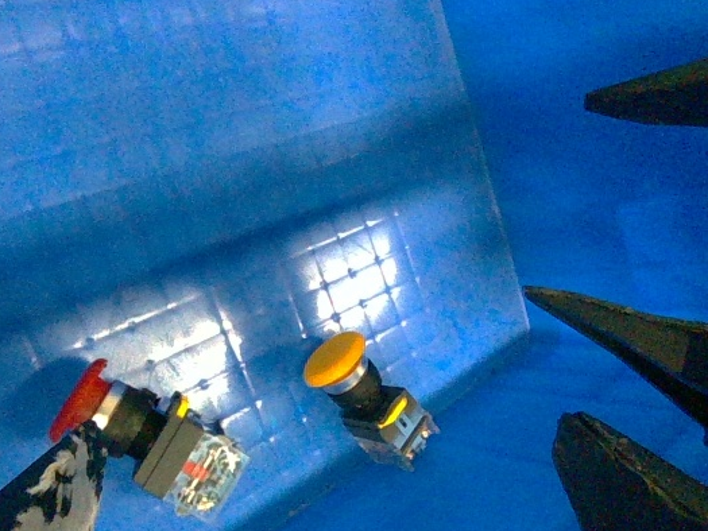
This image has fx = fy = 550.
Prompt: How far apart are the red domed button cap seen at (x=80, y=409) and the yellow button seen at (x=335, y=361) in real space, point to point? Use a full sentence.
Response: From the red domed button cap seen at (x=80, y=409) to the yellow button seen at (x=335, y=361) it is 12.4 cm.

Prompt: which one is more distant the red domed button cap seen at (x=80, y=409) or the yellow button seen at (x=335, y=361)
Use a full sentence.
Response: Comparing the yellow button seen at (x=335, y=361) and the red domed button cap seen at (x=80, y=409), the more distant object is the yellow button.

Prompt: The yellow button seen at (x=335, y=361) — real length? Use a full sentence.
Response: Measured along its longest side, the yellow button seen at (x=335, y=361) is about 3.7 cm.

